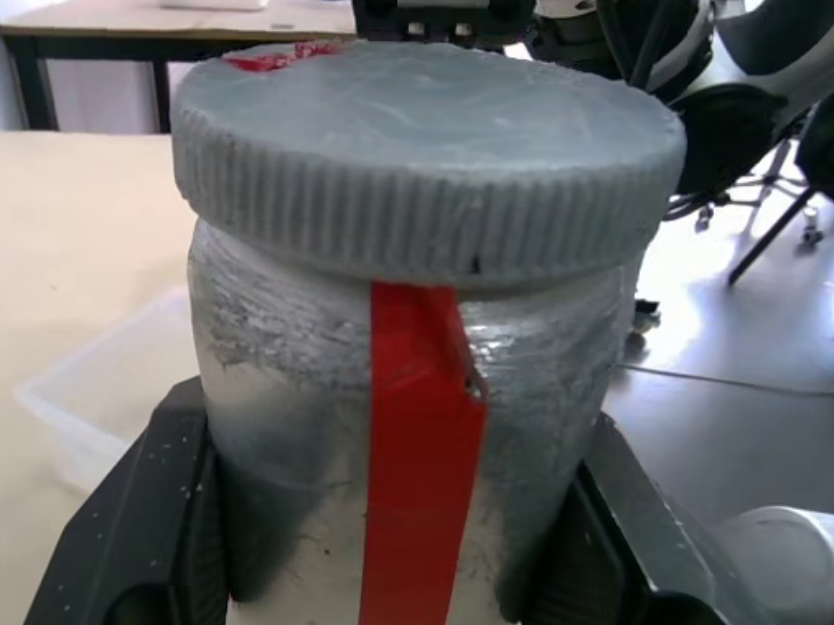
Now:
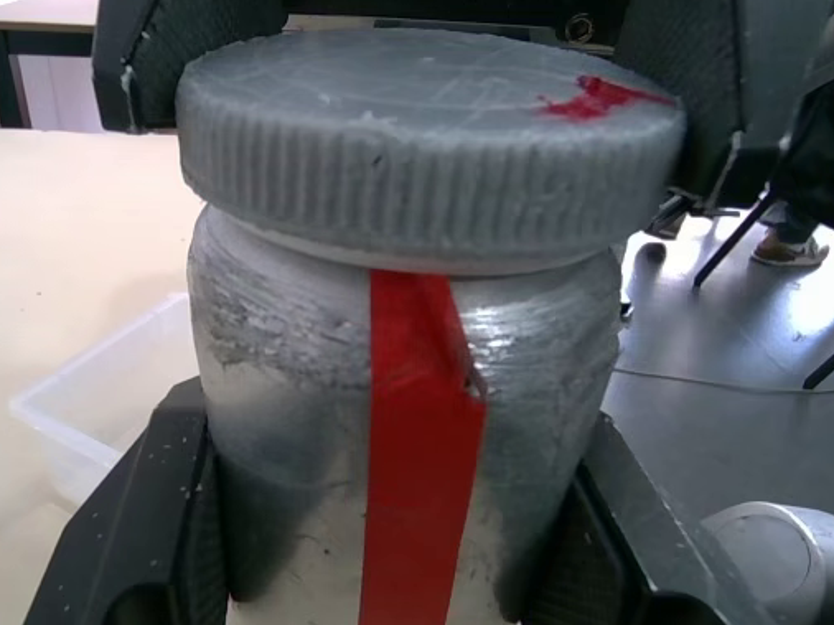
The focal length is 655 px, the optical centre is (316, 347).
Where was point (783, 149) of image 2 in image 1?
moved
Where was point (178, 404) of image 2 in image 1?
on the gripper
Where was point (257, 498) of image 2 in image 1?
on the gripper
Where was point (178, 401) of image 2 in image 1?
on the gripper
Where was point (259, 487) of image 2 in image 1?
on the gripper
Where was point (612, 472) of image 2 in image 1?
on the gripper
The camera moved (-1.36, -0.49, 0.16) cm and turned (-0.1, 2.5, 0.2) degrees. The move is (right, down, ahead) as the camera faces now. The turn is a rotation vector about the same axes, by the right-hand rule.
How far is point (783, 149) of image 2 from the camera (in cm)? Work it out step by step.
Match in image 1: it moved, so can't triangulate
Depth ≈ 5.7 cm
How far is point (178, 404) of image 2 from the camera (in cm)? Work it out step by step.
Match in image 1: it moves with the camera, so can't triangulate
Depth ≈ 7.9 cm
